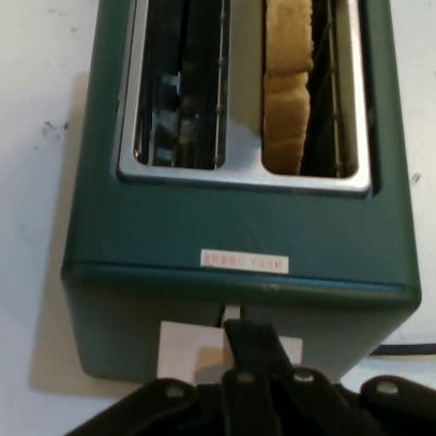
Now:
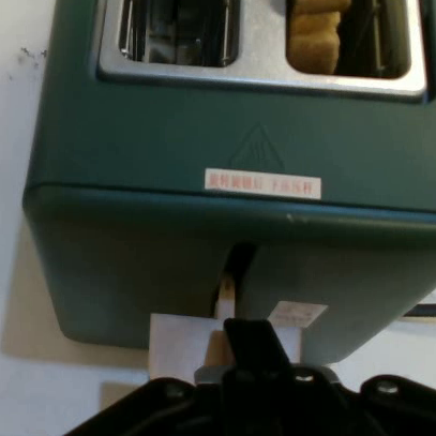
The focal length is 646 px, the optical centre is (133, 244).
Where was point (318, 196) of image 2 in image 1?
[286, 271]
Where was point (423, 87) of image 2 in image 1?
[368, 185]
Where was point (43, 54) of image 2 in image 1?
[64, 127]
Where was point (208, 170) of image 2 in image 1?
[203, 251]
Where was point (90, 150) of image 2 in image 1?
[112, 235]
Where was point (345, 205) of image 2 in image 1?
[307, 278]
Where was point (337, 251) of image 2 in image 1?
[303, 312]
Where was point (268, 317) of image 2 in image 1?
hidden
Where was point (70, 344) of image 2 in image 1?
[89, 380]
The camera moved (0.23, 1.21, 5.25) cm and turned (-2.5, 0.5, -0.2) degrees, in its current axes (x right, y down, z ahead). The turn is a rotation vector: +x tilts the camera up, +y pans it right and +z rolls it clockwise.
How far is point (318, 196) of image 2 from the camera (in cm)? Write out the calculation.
In image 1: (286, 271)
Lens distortion: small
Without the rotation = (286, 271) rotated by (2.5, -0.5, 0.2) degrees = (280, 243)
Parallax in y = 243 - 196 = 47 px
Pixels from centre = 243 - 244 = -1 px
Depth = (focal length × move down - pixels from centre × move ahead) / parallax = (646 × 1.21 - (-1) × 5.25) / 47 = (781.66 - (-5.25)) / 47 = 786.91 / 47 = 16.7 cm
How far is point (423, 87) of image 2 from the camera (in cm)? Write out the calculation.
In image 1: (368, 185)
Lens distortion: small
Without the rotation = (368, 185) rotated by (2.5, -0.5, 0.2) degrees = (363, 157)
Parallax in y = 157 - 87 = 70 px
Pixels from centre = 157 - 244 = -87 px
Depth = (focal length × move down - pixels from centre × move ahead) / parallax = (646 × 1.21 - (-87) × 5.25) / 70 = (781.66 - (-456.75)) / 70 = 1238.41 / 70 = 17.7 cm
